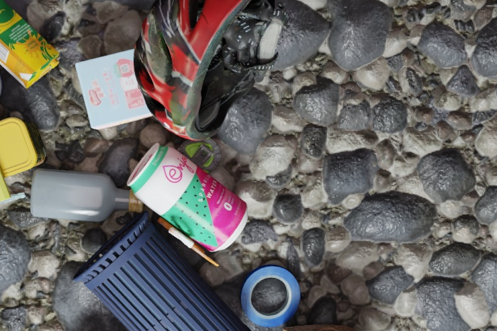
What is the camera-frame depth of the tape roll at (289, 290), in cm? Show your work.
Edge pixels: (270, 265), (270, 327)
Physical size across the line of sight: about 9.5 cm
Size in pixels = 327 - 265 = 62 px
Focal length: about 620 px
Distance from the camera = focal length * physical size / size in pixels = 620 * 9.5 / 62 = 95.0 cm
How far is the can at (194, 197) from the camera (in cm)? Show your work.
Edge pixels: (139, 161), (239, 237)
Physical size across the line of sight: about 17.8 cm
Size in pixels = sqrt((239 - 139)^2 + (237 - 161)^2) = 126 px
Distance from the camera = focal length * physical size / size in pixels = 620 * 17.8 / 126 = 87.6 cm
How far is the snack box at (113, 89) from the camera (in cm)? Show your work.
Edge pixels: (102, 56), (121, 124)
Physical size across the line of sight: about 10.1 cm
Size in pixels = sqrt((121 - 102)^2 + (124 - 56)^2) = 71 px
Distance from the camera = focal length * physical size / size in pixels = 620 * 10.1 / 71 = 88.2 cm
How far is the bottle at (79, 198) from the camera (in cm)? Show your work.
Edge pixels: (30, 194), (141, 203)
Physical size across the line of sight: about 16.4 cm
Size in pixels = sqrt((141 - 30)^2 + (203 - 194)^2) = 111 px
Distance from the camera = focal length * physical size / size in pixels = 620 * 16.4 / 111 = 91.6 cm
